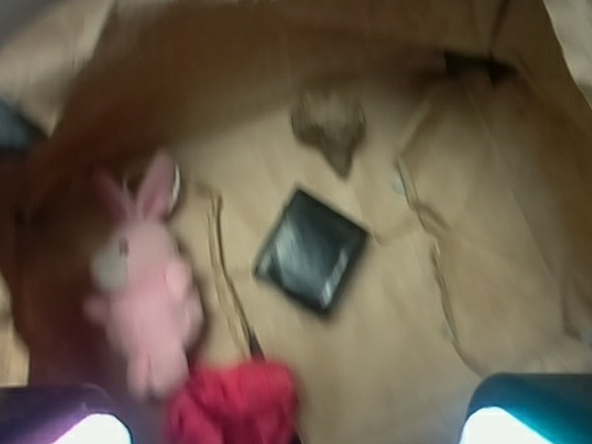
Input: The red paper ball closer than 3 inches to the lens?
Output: No.
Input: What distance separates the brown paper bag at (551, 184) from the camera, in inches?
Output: About 9.0 inches.
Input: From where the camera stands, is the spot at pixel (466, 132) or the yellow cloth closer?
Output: Yellow cloth not visible.
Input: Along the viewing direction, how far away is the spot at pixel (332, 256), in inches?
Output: About 8.3 inches.
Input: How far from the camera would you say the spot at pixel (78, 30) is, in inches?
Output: About 6.2 inches.
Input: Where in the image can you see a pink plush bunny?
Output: (145, 293)
